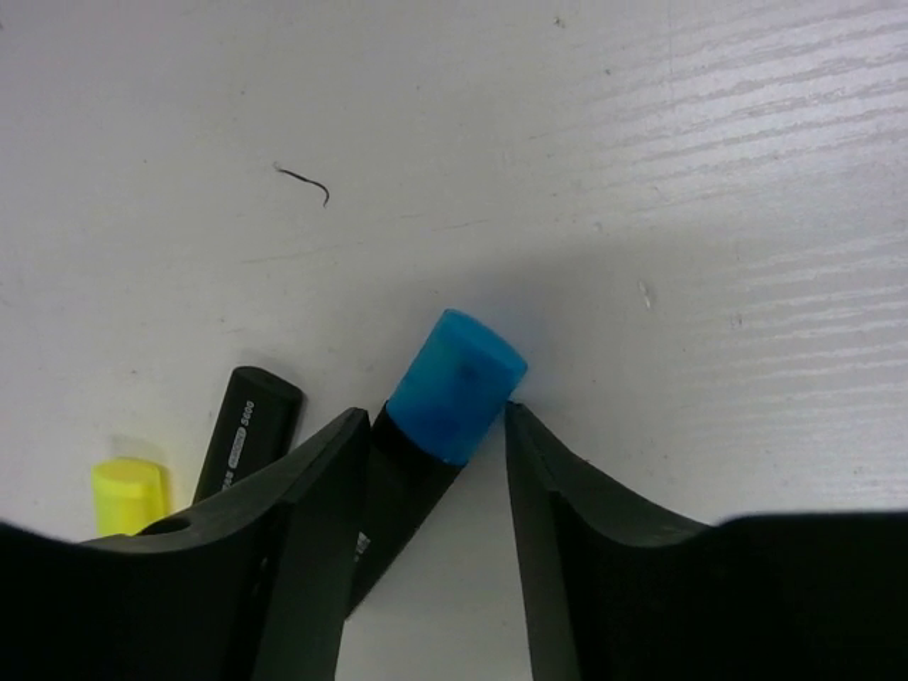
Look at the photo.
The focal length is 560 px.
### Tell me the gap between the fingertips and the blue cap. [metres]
0.016 m

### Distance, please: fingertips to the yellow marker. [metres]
0.116 m

